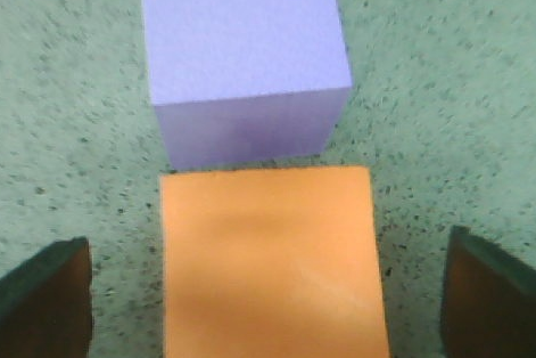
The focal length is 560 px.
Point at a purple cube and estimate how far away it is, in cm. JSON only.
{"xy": [239, 38], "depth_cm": 17.0}
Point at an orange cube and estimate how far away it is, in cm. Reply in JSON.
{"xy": [271, 289], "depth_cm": 14.6}
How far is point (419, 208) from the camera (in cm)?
21.7
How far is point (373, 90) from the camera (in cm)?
23.3
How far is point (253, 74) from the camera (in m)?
0.166
